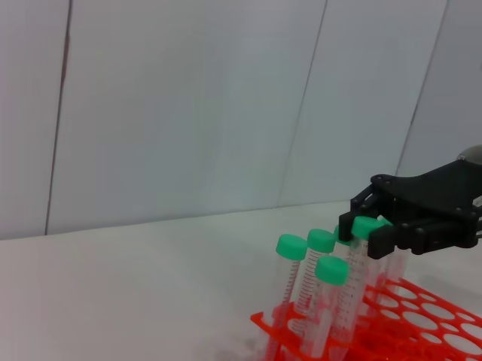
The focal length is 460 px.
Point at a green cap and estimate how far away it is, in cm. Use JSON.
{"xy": [291, 247], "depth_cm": 31.4}
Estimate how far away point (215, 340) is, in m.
0.39
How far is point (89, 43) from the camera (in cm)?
47.5
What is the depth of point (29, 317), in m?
0.37
